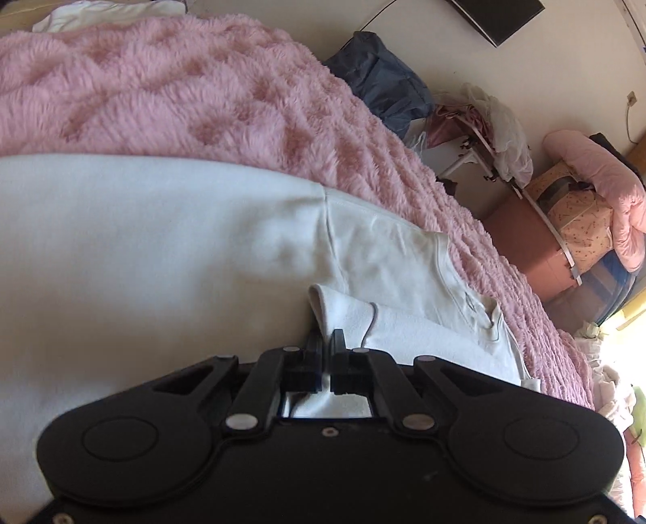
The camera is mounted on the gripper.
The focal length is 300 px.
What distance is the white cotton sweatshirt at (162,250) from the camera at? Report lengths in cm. About 13.1 cm
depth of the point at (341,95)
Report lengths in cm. About 55.5 cm
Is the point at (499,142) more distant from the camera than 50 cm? Yes
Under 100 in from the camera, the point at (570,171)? Yes
